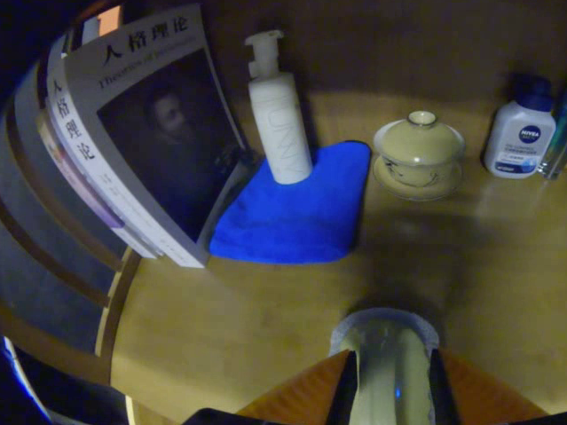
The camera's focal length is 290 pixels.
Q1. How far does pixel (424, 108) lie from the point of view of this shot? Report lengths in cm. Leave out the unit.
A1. 25.9

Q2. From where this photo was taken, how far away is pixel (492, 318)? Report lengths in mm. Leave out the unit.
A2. 166

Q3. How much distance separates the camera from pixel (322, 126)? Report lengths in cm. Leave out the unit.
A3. 31.8

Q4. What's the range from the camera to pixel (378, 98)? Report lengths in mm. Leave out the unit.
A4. 266

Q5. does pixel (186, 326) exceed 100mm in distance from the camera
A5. yes

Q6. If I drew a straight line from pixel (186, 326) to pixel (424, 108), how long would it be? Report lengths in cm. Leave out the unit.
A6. 33.6

